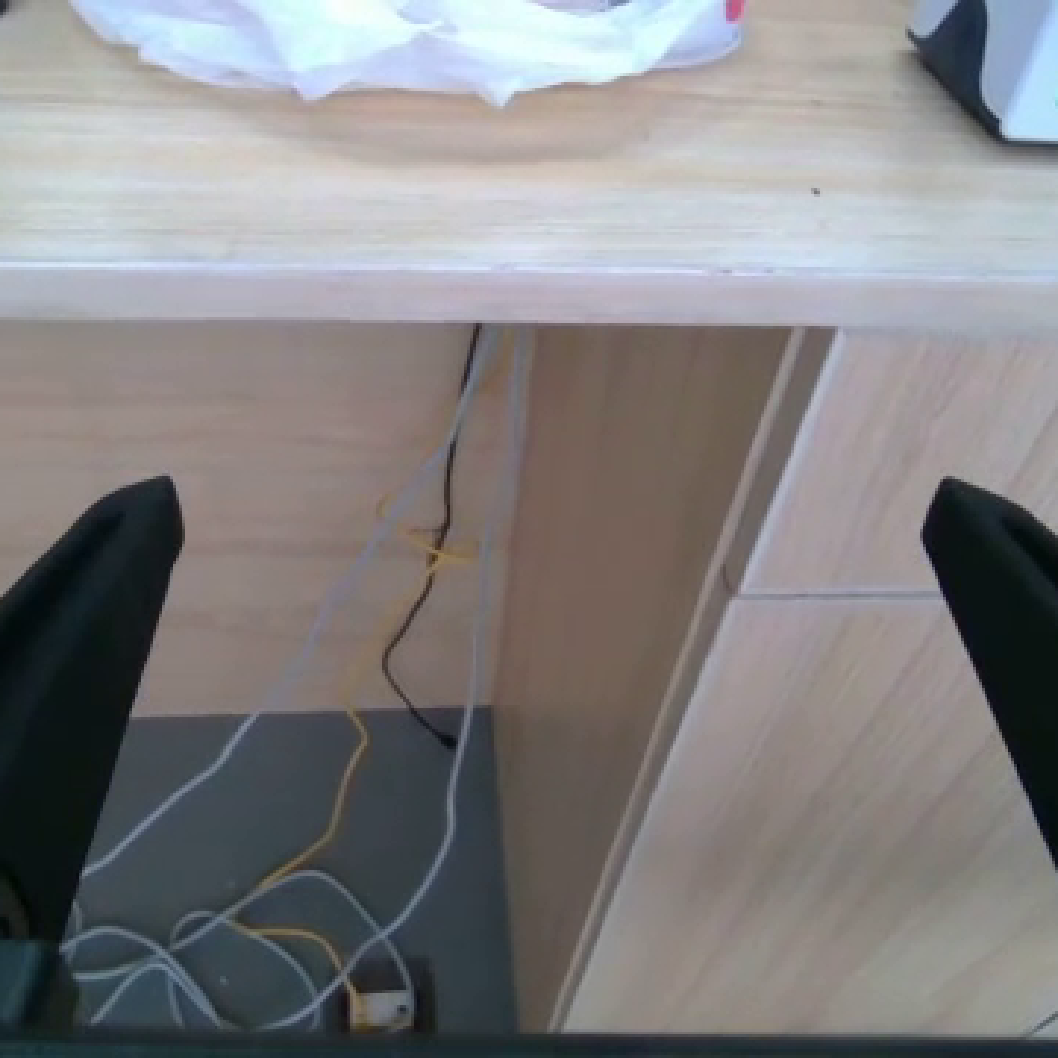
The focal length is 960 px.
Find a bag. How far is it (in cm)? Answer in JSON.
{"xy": [495, 48], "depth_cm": 30.8}
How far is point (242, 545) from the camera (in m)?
1.016
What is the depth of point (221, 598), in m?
1.079
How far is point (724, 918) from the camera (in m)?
0.616
